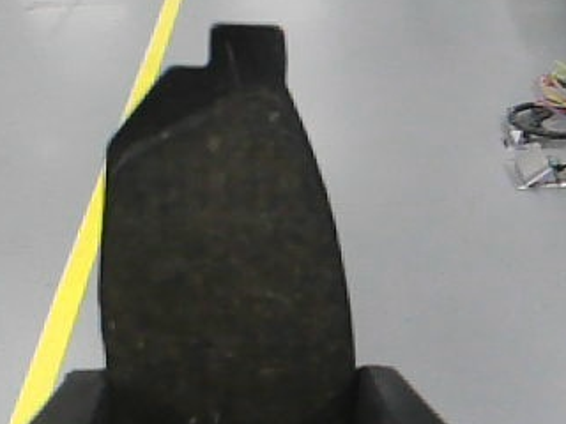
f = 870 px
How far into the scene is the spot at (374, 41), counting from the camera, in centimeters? about 257.7 cm
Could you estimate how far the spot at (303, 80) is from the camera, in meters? about 2.409 m
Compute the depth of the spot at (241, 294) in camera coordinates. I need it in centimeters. about 11.9 cm
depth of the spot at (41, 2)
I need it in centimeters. about 298.1 cm
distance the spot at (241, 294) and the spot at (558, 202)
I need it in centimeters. about 186.6 cm
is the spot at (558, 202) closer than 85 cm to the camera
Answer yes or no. no
